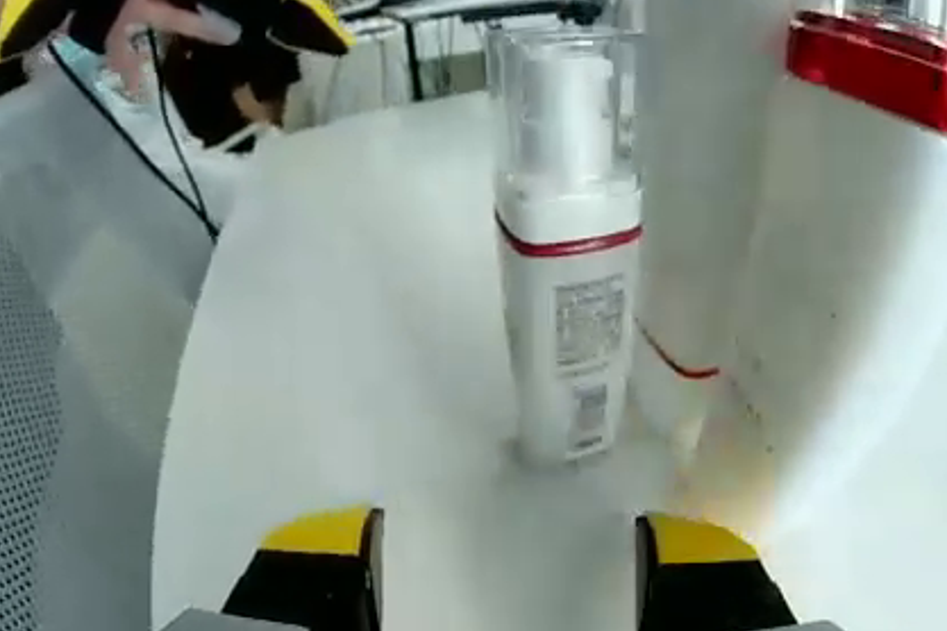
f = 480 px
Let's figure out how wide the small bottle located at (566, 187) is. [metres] approx. 0.030 metres
